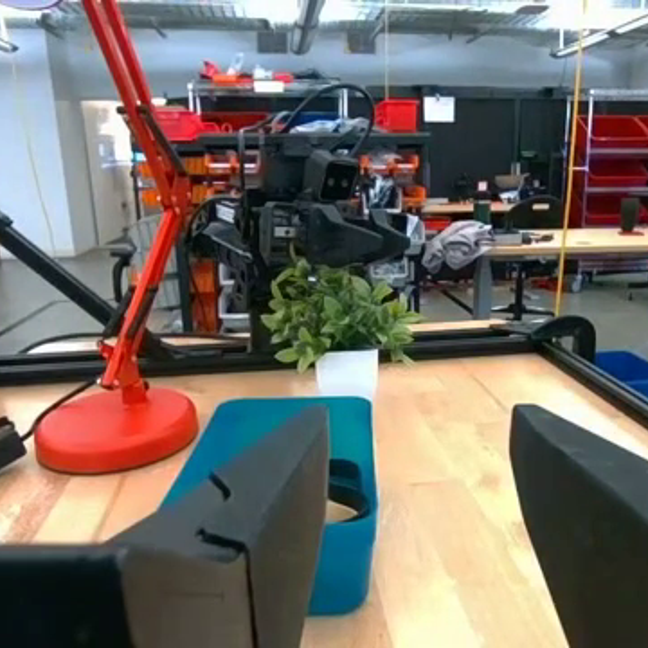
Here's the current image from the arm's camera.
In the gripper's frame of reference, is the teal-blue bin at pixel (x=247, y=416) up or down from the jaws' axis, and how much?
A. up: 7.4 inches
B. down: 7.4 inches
B
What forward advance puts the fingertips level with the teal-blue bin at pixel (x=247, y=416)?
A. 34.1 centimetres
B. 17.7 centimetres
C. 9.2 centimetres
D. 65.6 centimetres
A
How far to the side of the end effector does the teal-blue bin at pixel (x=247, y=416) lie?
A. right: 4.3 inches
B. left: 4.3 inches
B
